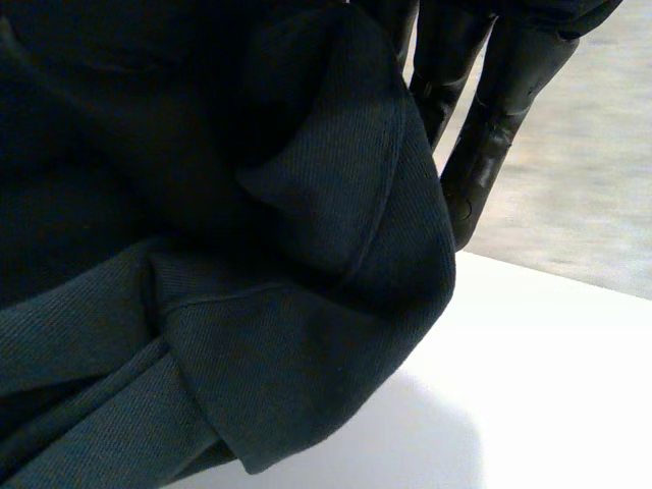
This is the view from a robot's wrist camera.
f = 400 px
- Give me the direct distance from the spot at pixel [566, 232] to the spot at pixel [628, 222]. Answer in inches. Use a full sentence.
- As the crow flies, the spot at pixel [566, 232] to the spot at pixel [628, 222] is 2.3 inches.
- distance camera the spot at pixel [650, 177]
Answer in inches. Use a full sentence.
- The spot at pixel [650, 177] has a depth from the camera of 16.3 inches.
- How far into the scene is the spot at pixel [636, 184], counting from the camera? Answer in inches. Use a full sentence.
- The distance between the lens and the spot at pixel [636, 184] is 16.6 inches.
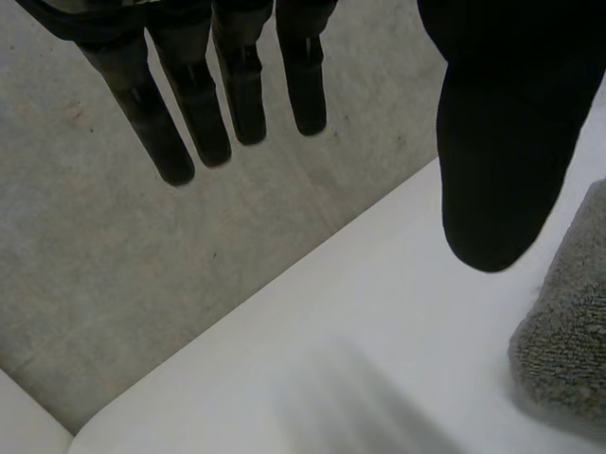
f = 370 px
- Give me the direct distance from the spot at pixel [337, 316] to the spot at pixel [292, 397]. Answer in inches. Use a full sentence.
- As the crow flies, the spot at pixel [337, 316] to the spot at pixel [292, 397] is 4.5 inches.
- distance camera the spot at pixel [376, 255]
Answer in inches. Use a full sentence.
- The spot at pixel [376, 255] has a depth from the camera of 20.4 inches.
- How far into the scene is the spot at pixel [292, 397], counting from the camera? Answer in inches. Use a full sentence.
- The distance between the lens and the spot at pixel [292, 397] is 14.0 inches.
